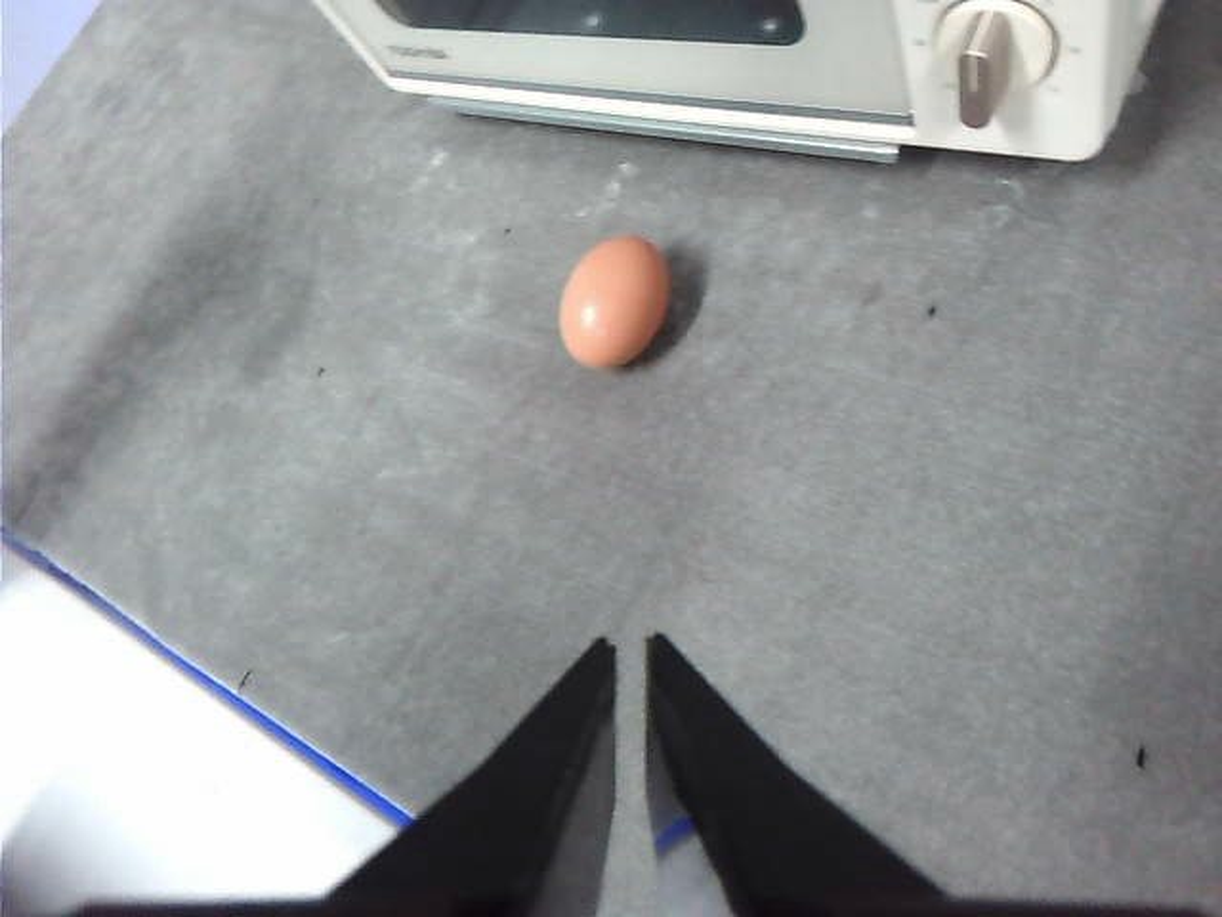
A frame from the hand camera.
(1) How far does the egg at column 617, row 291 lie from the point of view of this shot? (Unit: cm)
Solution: 34.7 cm
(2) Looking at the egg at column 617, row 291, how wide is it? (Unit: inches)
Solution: 1.7 in
